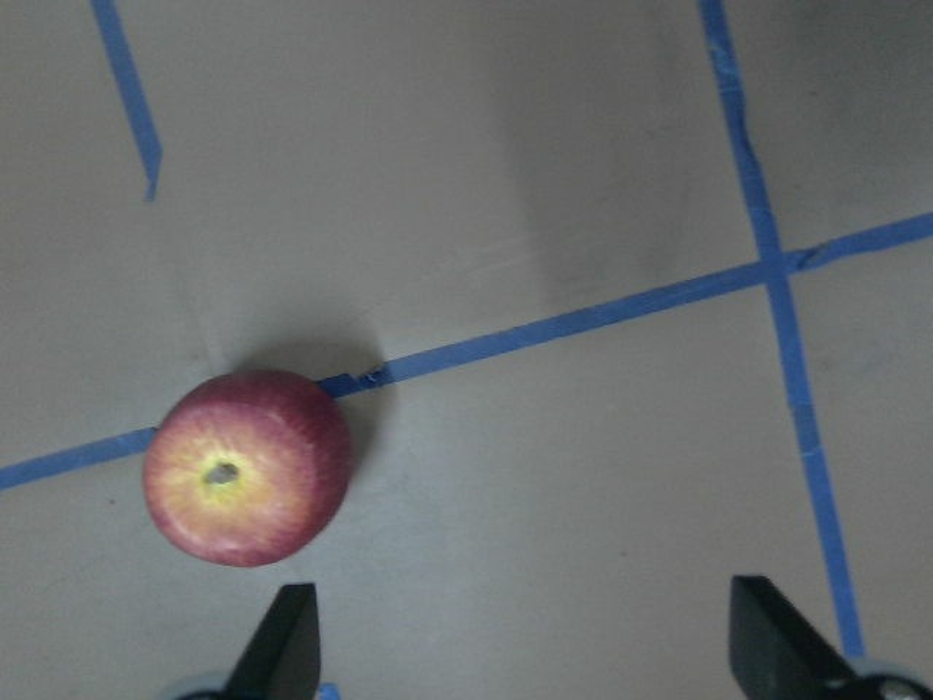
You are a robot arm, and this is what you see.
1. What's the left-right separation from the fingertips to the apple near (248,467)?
About 91 millimetres left, I think.
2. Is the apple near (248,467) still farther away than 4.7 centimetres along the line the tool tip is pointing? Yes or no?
Yes.
